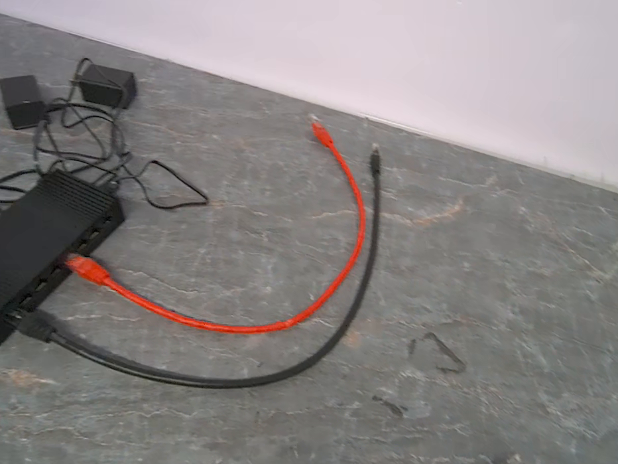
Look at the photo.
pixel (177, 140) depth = 502 millimeters
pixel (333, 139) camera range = 540 millimeters
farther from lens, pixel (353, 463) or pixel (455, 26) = pixel (455, 26)
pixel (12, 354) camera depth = 322 millimeters
